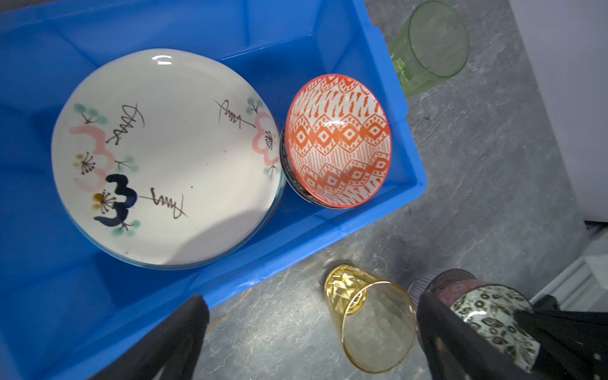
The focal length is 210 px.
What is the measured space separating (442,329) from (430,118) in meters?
0.341

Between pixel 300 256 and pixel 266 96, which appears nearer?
pixel 300 256

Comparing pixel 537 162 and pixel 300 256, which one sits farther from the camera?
pixel 537 162

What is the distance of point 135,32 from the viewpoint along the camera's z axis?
0.190 m

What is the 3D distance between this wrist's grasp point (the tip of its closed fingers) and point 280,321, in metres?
0.222

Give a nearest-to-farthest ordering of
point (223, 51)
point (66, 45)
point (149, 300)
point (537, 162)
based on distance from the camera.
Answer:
point (66, 45) < point (149, 300) < point (223, 51) < point (537, 162)

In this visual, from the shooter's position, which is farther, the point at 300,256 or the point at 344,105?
the point at 344,105

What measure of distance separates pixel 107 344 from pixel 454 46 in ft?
1.387

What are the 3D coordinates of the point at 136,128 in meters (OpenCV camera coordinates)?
(-0.172, -0.055, 0.215)

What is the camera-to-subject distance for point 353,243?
12.15 inches

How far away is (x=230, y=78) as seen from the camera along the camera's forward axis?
23.2 centimetres

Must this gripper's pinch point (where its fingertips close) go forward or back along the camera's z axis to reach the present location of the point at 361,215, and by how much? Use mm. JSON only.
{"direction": "forward", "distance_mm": 110}

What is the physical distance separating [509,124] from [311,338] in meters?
0.475

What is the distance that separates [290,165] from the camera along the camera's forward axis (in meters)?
0.182

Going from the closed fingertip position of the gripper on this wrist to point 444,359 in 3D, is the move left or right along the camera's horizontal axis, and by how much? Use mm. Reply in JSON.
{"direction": "right", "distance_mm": 52}

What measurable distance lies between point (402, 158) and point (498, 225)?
11.29 inches

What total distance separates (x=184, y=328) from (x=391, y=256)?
0.299m

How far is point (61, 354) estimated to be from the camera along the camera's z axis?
171 mm

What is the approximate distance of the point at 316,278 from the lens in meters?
0.294

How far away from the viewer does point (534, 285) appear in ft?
1.270

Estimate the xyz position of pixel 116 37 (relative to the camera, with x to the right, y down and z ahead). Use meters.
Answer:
(-0.168, -0.122, 0.188)

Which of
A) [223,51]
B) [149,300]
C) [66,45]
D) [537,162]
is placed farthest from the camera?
[537,162]

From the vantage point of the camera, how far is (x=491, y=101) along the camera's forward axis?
0.378 m

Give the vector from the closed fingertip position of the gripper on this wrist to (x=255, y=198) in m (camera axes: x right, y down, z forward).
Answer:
(-0.058, -0.039, 0.144)

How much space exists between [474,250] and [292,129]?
14.16 inches

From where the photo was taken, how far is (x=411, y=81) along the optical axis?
0.260 metres

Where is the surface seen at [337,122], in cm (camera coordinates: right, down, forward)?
(3.3, -6.8, 24.4)
